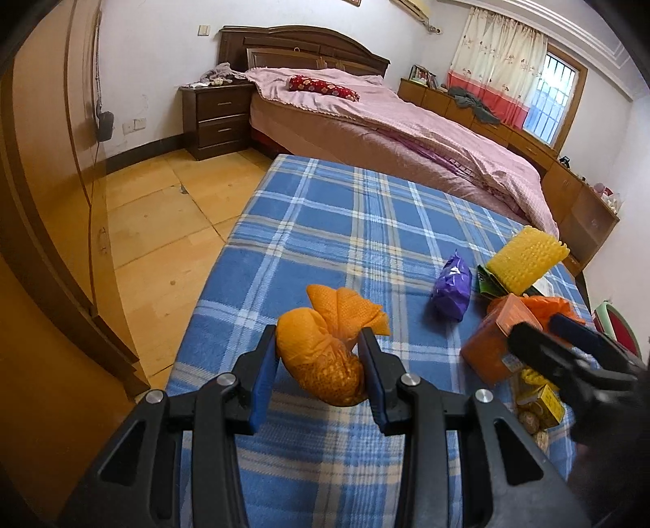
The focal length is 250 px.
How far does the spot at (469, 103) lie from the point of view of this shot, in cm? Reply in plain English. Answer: The depth at the spot at (469, 103) is 219.6 cm.
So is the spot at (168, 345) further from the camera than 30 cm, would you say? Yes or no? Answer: Yes
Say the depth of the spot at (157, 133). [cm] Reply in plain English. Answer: The spot at (157, 133) lies at roughly 131.1 cm from the camera.
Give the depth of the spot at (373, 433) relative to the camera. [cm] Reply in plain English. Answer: The spot at (373, 433) is at a depth of 11.8 cm.
